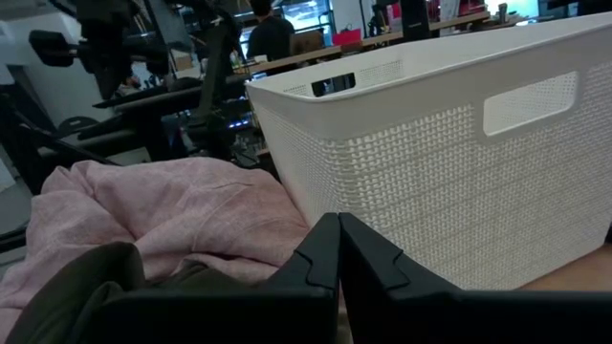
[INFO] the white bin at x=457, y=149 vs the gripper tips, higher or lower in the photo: higher
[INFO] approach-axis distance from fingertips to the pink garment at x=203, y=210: 219mm
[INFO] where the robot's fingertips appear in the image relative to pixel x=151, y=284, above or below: above
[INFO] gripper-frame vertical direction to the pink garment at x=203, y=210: down
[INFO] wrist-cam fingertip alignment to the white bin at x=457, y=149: right: 84mm, up: 1mm
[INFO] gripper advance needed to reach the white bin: 94mm
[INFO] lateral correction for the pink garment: left: 131mm
